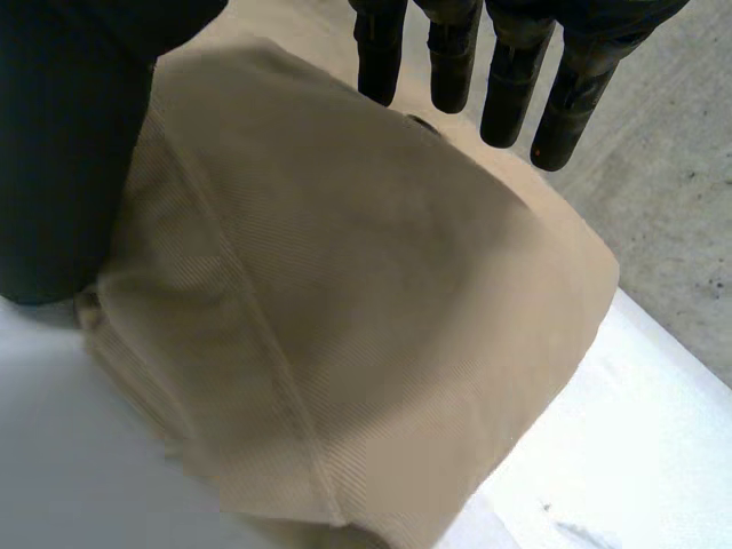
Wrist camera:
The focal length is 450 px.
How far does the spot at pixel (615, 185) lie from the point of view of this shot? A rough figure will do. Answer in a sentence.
The camera is separated from the spot at pixel (615, 185) by 0.59 metres.
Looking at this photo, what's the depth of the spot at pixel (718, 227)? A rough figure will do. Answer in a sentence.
From where the picture was taken, the spot at pixel (718, 227) is about 0.52 metres away.
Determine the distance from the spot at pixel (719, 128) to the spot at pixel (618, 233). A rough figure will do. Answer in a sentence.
A string stretched from the spot at pixel (719, 128) to the spot at pixel (618, 233) would measure 0.16 metres.
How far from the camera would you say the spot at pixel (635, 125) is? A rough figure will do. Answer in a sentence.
The estimated depth of the spot at pixel (635, 125) from the camera is 0.57 metres.
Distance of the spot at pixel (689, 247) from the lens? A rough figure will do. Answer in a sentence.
The estimated depth of the spot at pixel (689, 247) from the camera is 0.54 metres.
